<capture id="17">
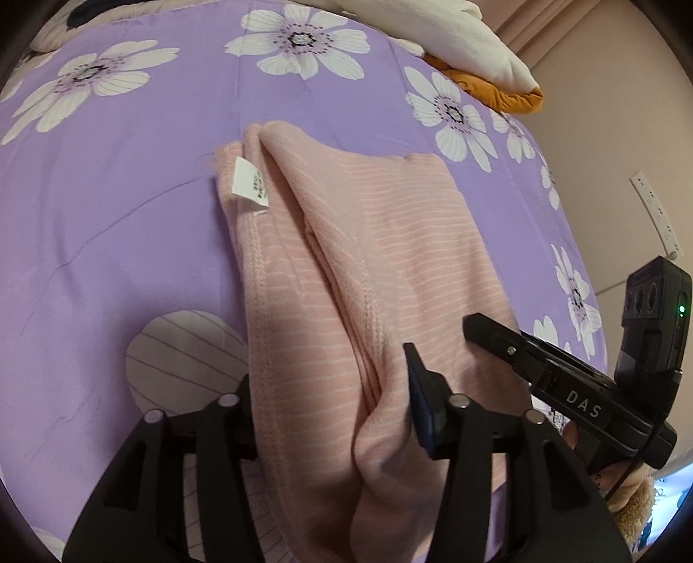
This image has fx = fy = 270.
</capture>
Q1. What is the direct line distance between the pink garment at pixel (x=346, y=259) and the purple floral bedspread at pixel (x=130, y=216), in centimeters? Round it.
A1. 13

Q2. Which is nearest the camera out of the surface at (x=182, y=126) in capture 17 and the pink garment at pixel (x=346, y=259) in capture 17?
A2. pink garment at pixel (x=346, y=259) in capture 17

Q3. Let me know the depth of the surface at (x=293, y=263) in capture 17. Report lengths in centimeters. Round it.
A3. 10

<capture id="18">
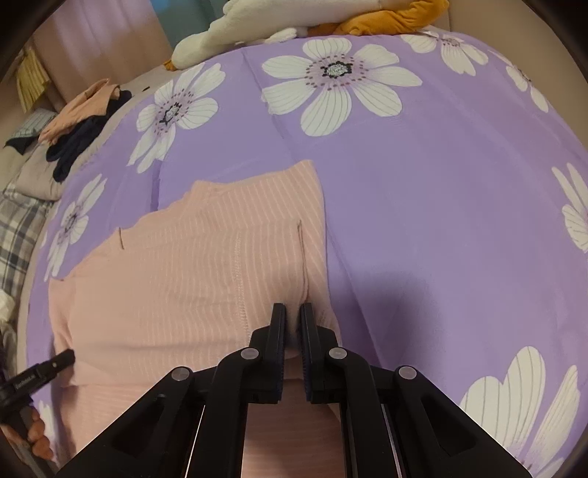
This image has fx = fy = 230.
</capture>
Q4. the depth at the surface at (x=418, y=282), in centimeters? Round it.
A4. 13

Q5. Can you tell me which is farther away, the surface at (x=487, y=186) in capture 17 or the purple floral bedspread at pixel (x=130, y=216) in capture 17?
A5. surface at (x=487, y=186) in capture 17

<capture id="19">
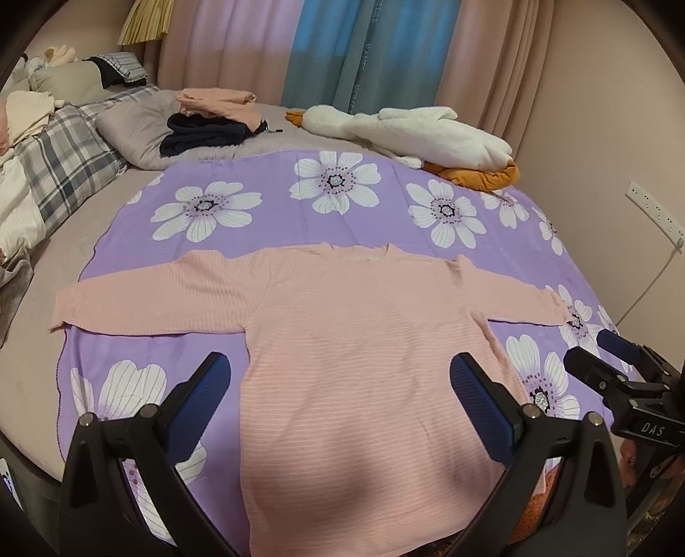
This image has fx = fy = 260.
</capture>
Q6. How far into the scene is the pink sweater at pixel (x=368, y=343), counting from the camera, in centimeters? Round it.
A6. 32

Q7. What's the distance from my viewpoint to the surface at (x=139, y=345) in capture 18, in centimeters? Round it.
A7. 12

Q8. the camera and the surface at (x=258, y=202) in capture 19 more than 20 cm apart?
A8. yes

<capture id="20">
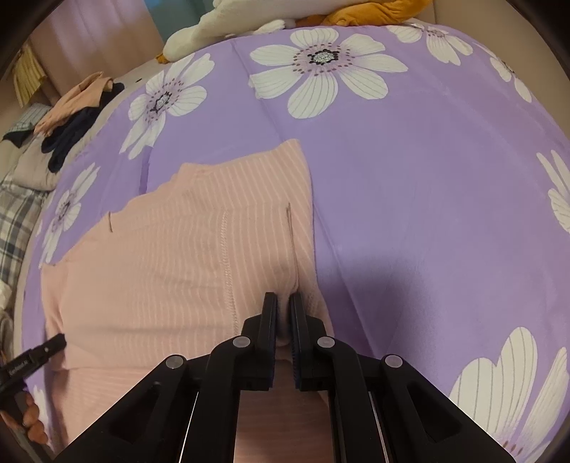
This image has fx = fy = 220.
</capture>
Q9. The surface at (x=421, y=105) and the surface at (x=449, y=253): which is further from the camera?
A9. surface at (x=421, y=105)

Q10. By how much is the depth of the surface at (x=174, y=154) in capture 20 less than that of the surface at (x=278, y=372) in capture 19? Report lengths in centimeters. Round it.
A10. 4

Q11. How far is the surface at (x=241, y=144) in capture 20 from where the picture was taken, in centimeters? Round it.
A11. 20

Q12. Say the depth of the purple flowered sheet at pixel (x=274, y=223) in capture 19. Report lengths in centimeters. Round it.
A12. 49

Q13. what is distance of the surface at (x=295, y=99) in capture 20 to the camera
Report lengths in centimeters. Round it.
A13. 21

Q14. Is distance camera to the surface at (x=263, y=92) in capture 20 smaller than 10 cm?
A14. no

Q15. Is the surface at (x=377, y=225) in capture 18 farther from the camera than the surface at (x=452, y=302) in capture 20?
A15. yes

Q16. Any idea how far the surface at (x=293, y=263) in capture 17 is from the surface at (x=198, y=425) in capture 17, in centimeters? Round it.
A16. 7

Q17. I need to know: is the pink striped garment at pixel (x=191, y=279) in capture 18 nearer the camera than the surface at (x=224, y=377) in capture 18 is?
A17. no

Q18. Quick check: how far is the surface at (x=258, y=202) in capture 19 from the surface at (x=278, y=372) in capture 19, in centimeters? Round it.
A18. 40

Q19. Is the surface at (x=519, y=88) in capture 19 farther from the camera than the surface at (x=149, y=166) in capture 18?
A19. yes

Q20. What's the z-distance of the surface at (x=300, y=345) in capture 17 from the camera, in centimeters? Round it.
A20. 9

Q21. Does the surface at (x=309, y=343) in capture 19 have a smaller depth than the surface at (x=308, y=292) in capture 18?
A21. no

